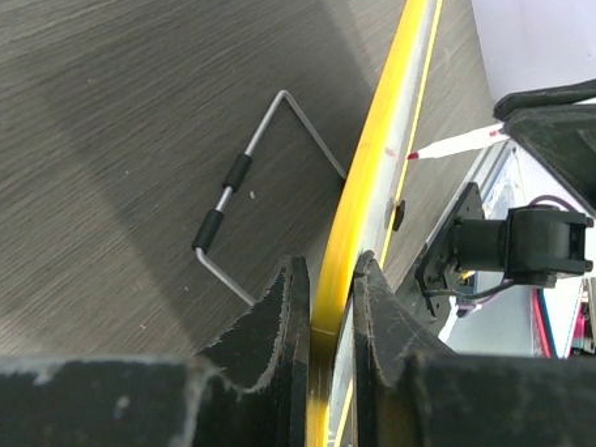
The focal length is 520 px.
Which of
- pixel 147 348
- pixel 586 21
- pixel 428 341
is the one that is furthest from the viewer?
pixel 586 21

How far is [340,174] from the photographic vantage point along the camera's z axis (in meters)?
0.44

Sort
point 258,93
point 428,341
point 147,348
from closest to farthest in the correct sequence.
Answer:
point 428,341 → point 147,348 → point 258,93

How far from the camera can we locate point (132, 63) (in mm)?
282

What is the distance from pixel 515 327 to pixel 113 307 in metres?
0.73

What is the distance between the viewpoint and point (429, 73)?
574 mm

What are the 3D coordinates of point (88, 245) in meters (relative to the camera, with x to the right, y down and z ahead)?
(-0.104, 0.011, 0.265)

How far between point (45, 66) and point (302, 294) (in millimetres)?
200

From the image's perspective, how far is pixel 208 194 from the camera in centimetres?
32.5

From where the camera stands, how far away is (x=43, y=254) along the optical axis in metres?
0.25

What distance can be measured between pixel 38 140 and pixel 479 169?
1.921 ft

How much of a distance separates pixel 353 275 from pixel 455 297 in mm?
538

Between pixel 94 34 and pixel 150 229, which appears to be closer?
pixel 94 34

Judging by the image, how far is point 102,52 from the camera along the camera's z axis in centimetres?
26.8

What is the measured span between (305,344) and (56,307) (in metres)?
0.20

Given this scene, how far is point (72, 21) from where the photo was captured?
0.838 feet

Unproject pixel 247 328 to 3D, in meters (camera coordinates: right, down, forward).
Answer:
(-0.009, 0.019, 0.093)

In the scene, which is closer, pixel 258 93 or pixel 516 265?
pixel 258 93

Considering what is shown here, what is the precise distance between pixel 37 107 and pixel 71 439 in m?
0.25

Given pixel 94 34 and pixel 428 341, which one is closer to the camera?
pixel 428 341

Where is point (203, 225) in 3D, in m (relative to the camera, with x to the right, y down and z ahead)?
(-0.058, 0.001, 0.322)

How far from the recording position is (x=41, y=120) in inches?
9.70

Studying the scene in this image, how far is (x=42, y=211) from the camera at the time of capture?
0.25m
